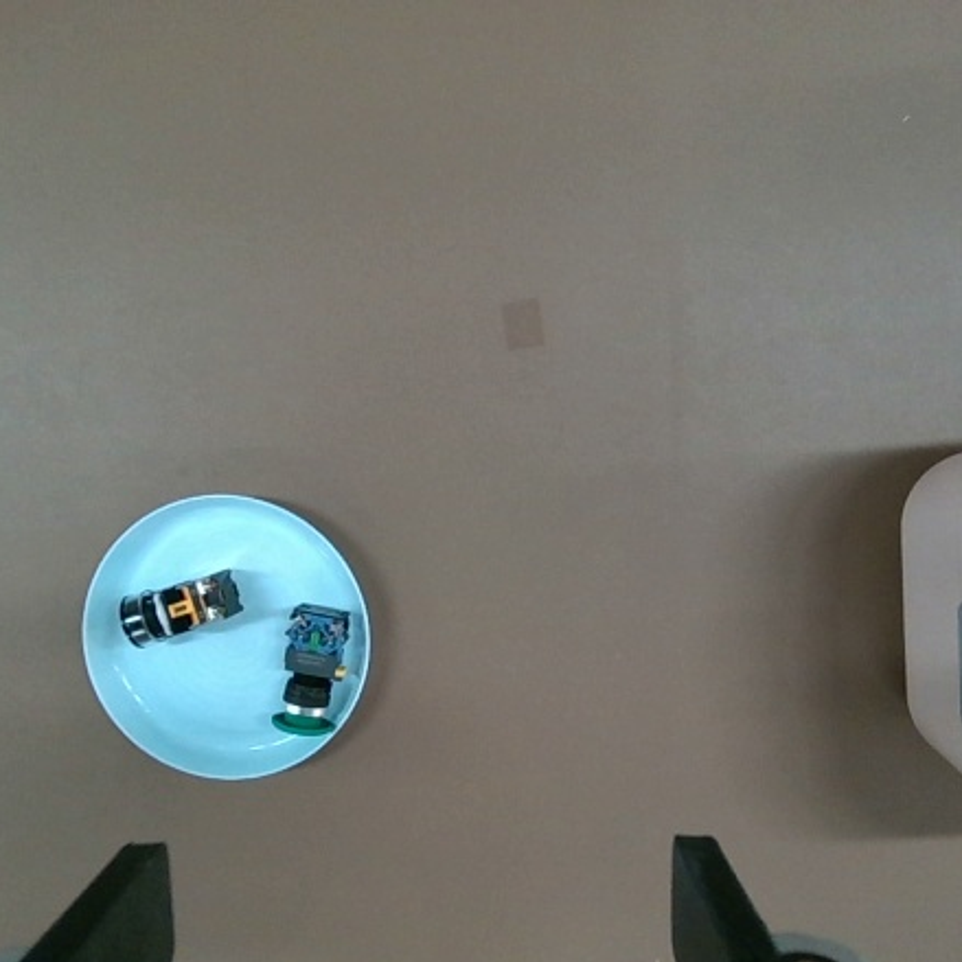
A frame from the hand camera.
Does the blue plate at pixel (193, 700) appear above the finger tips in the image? yes
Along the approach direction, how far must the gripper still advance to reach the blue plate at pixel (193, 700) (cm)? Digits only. 39.5
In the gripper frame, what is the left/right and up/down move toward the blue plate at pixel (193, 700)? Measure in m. 0.181 to the left, 0.083 down
